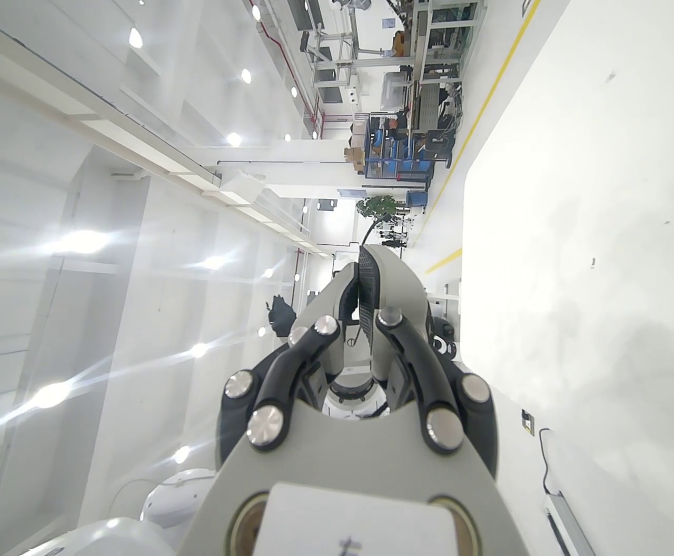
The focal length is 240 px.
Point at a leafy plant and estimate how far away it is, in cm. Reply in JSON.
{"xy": [373, 207], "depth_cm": 593.3}
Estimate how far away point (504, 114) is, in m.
0.511
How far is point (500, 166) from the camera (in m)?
0.506
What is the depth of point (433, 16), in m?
2.971
